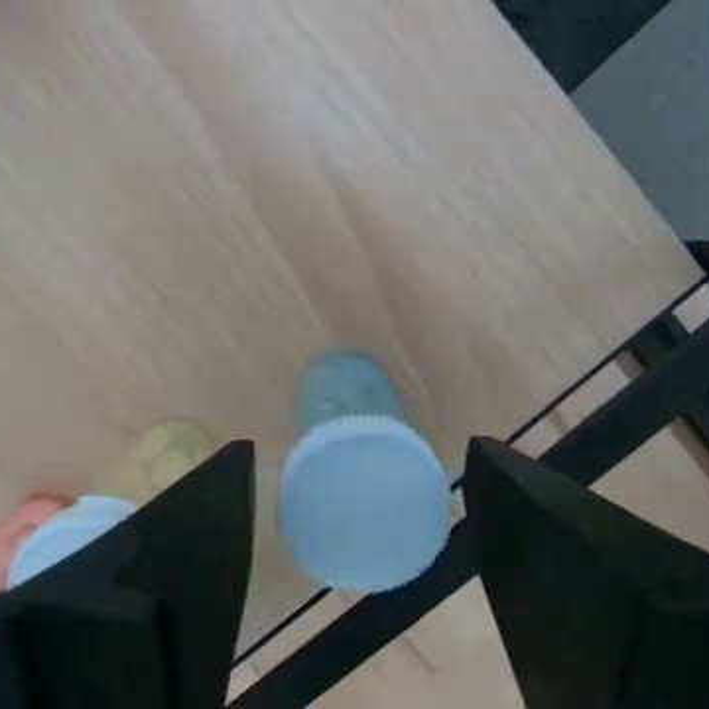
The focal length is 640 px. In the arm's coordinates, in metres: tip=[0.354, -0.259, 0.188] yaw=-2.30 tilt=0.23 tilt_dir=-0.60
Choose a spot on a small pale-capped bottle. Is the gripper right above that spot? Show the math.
Small pale-capped bottle: pixel (361, 491)
Spot straight below the gripper: (360, 467)
Error right in the image ≈ -0.001 m
Error up in the image ≈ 0.002 m
Image right, in the arm's axes = (cos(yaw), sin(yaw)) = (cos(-2.30), sin(-2.30)) = (-0.666, -0.746)
Image up, in the arm's axes = (-sin(yaw), cos(yaw)) = (0.746, -0.666)
Move = error right * image right + error up * image up = -0.001 * (-0.666, -0.746) + 0.002 * (0.746, -0.666) = (0.002, -0.001) m
Goal = tip + move = (0.354, -0.259) + (0.002, -0.001) = (0.356, -0.260) m
Length of the move = sqrt(0.002^2 + (-0.001)^2) = 0.002 m
Lined up (within 0.02 m)? 0.002 < 0.02, so yes
